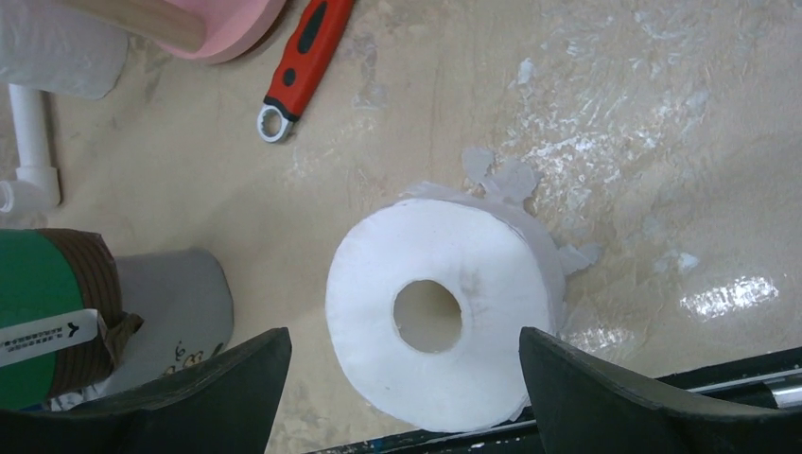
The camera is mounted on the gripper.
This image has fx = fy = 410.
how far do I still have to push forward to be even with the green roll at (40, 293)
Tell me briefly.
6.2 centimeters.
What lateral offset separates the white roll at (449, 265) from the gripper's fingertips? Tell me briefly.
For the white roll at (449, 265): 2.2 centimeters right.
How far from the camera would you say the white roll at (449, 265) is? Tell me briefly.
It's 18.6 centimeters away.
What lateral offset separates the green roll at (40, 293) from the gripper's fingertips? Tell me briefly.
Should be 20.1 centimeters left.
